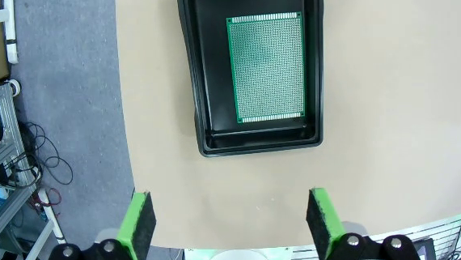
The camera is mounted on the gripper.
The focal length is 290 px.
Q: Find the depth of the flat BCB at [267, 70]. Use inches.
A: About 12.4 inches from the camera.
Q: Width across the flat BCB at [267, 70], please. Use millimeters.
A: About 79 millimeters.
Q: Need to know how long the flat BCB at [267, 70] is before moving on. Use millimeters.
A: I'd say 118 millimeters.
